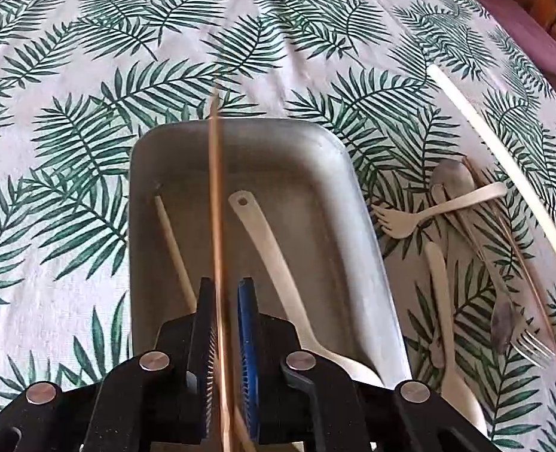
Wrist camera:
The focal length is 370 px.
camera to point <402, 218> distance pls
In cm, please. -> 26.1 centimeters
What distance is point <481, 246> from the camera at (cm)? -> 27.0 centimeters
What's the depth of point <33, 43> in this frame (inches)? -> 10.9 inches
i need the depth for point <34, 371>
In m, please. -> 0.162 meters
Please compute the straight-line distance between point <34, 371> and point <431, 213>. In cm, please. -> 28.8 centimeters
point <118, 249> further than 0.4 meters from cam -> no
